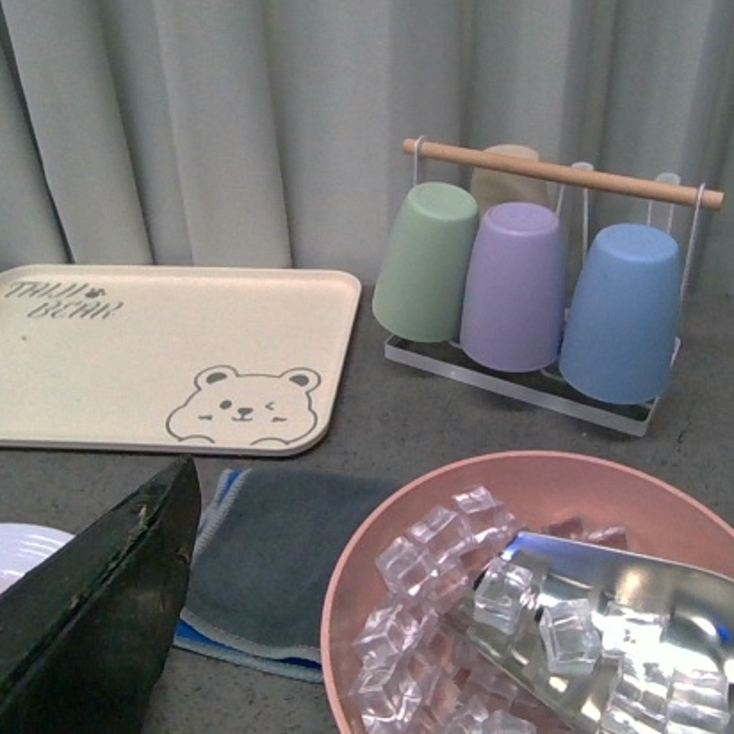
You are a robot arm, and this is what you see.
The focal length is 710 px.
Prompt: fingertips—the metal scoop at [558, 610] distance? No need to be exact.
Response: Estimated at 244 millimeters.

